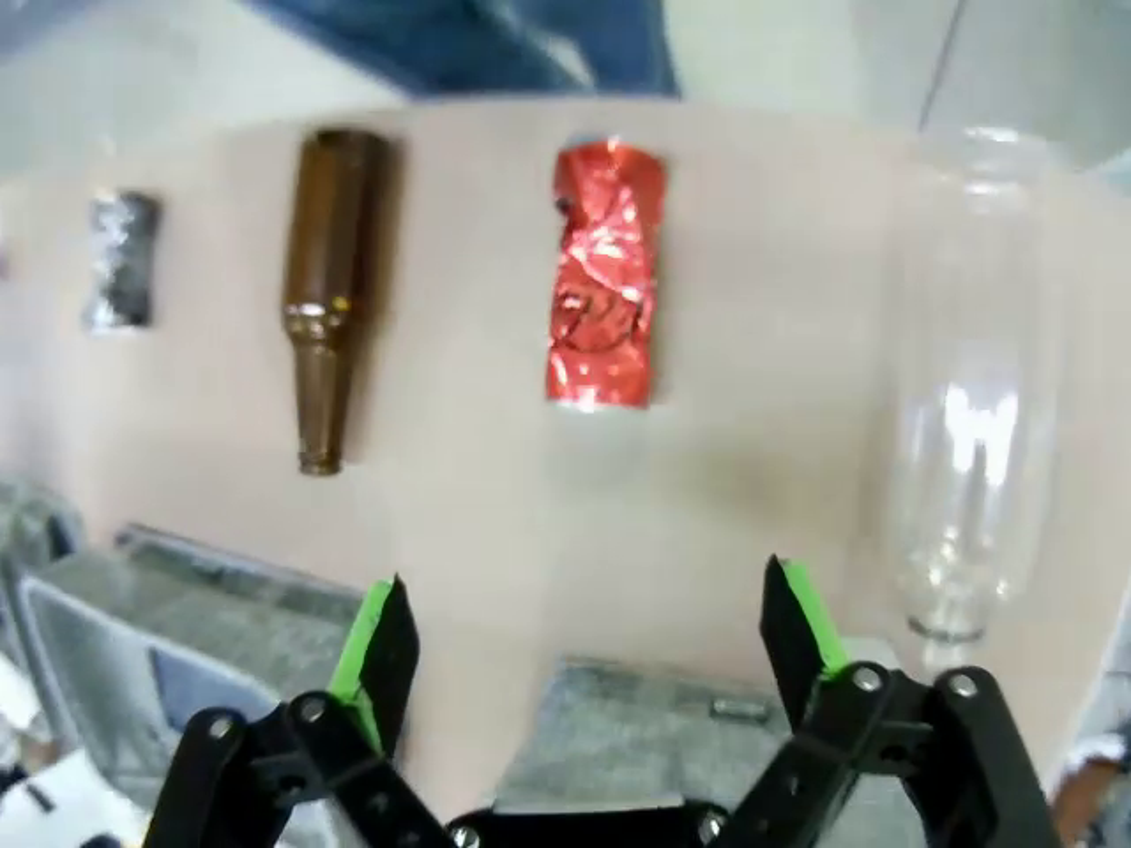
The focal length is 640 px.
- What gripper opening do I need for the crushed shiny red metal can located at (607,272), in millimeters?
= 45
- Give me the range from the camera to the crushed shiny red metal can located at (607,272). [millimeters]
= 277
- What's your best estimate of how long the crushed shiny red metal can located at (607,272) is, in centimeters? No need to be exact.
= 12
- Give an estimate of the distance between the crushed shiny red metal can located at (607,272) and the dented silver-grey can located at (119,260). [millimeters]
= 355
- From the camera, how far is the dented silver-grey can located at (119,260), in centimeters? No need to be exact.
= 37
